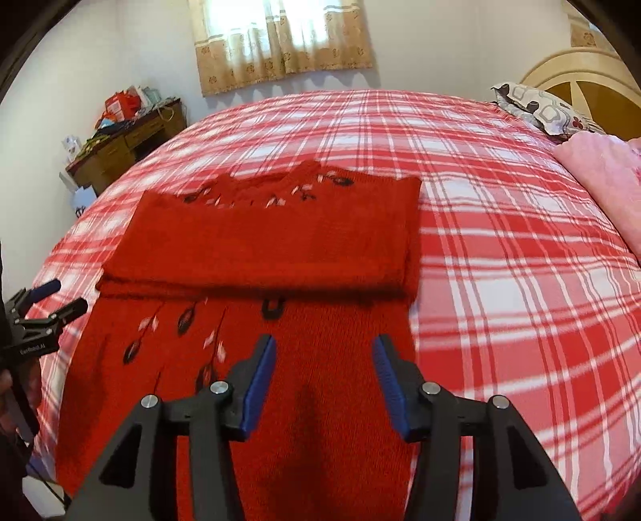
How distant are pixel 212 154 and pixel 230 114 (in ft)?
1.93

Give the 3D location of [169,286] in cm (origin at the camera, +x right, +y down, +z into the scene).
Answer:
(-14.7, 1.0, 20.5)

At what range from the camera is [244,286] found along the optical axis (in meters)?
0.19

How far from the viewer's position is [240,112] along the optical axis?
0.85 metres

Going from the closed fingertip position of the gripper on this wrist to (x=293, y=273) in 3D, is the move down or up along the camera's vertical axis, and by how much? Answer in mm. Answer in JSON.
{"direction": "up", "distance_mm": 38}

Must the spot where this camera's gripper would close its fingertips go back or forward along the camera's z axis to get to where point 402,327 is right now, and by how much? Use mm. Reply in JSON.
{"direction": "forward", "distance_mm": 24}

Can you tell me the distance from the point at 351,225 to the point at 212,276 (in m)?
0.13

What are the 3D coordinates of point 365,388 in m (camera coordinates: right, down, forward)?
(0.025, 0.066, 0.133)

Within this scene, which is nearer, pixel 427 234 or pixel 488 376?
pixel 488 376

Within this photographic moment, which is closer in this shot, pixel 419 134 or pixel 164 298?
pixel 164 298

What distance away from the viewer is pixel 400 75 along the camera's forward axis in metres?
1.37

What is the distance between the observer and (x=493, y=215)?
0.23 metres

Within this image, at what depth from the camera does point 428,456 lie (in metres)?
0.05

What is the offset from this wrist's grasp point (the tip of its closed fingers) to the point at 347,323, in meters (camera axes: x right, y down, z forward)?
(0.016, -0.004, 0.035)

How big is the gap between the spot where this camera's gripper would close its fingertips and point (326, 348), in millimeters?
27

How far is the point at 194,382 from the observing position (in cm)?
14.7

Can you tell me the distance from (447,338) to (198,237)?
10.06 inches

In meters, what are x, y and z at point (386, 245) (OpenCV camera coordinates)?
(0.050, -0.024, 0.187)

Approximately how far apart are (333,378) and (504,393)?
11.5 cm

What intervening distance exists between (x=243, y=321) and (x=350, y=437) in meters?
0.11

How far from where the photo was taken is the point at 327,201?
0.26 metres

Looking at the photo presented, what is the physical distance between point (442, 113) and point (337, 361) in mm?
744

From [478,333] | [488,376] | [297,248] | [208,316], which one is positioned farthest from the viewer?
[297,248]

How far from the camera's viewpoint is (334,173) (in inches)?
11.88

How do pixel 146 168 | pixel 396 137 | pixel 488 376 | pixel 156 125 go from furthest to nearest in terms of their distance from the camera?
pixel 156 125
pixel 146 168
pixel 396 137
pixel 488 376

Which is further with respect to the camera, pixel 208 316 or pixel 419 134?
pixel 419 134

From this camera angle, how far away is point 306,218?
0.24m
